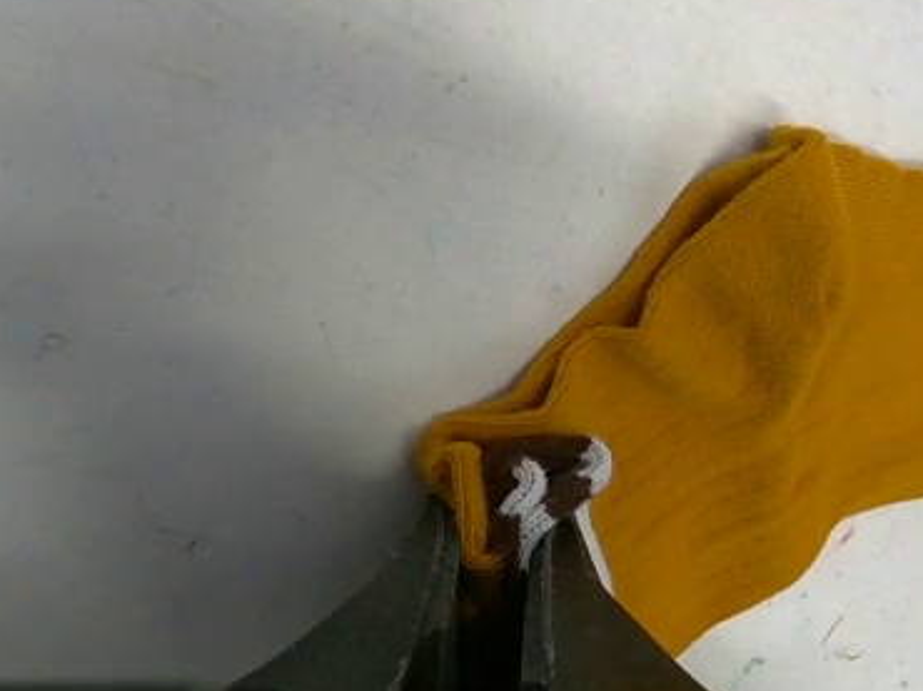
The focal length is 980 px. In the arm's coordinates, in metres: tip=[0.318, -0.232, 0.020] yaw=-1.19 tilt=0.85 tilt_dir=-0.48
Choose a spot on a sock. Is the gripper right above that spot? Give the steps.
Sock: pixel (841, 333)
Spot straight below the gripper: (469, 501)
Offset right in the picture ≈ 0.083 m
Offset up in the picture ≈ 0.015 m
Picture right, in the arm's axes = (cos(yaw), sin(yaw)) = (cos(-1.19), sin(-1.19)) = (0.372, -0.928)
Picture up, in the arm's axes = (-sin(yaw), cos(yaw)) = (0.928, 0.372)
Move = offset right × picture right + offset up × picture up = 0.083 × (0.372, -0.928) + 0.015 × (0.928, 0.372) = (0.045, -0.071) m
Target = tip + move = (0.318, -0.232) + (0.045, -0.071) = (0.363, -0.303) m
Distance to move = √(0.045² + (-0.071)²) = 0.084 m
Lined up (within 0.02 m)? 0.084 ≥ 0.02, so no
